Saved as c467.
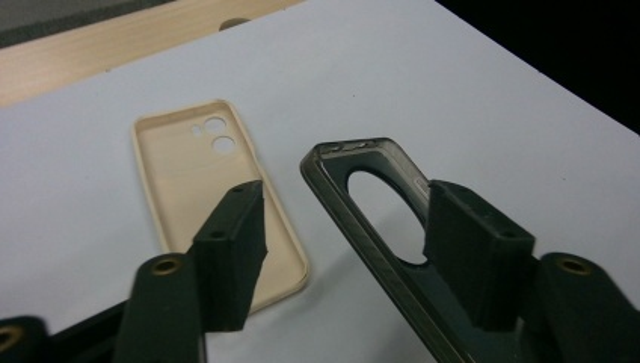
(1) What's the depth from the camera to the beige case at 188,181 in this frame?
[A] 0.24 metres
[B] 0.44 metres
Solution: A
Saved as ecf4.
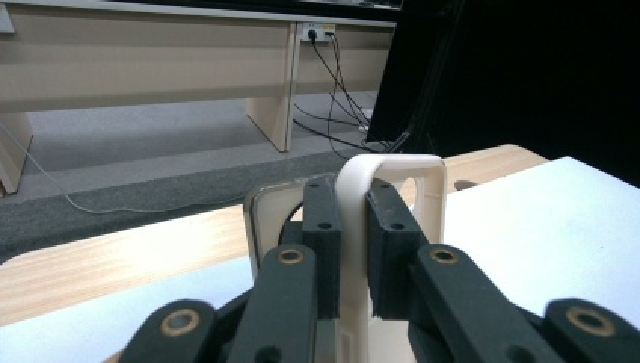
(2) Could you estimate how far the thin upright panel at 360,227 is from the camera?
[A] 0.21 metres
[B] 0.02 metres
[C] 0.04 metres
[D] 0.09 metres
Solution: D
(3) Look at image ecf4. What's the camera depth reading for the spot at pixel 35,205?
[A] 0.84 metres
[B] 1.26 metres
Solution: B
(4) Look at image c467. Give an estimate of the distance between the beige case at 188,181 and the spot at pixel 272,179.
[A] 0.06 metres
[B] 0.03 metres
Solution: A
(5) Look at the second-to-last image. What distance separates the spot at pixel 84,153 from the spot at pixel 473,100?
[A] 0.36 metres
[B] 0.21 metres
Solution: A
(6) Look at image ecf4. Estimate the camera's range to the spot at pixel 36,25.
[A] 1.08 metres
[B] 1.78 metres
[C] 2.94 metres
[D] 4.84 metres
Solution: A
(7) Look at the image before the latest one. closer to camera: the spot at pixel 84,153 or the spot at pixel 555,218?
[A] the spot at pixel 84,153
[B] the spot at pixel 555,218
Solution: A
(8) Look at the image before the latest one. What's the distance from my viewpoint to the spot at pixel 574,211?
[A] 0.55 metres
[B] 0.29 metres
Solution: B
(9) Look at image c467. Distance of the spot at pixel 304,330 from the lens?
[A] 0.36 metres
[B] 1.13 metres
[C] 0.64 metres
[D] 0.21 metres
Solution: D
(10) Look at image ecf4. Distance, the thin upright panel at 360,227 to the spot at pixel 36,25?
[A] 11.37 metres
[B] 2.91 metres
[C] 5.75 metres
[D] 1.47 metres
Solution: D
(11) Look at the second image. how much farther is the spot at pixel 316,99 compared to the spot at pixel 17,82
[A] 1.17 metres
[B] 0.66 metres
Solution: A
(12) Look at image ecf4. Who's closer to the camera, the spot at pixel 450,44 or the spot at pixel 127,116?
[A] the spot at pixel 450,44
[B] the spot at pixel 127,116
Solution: A
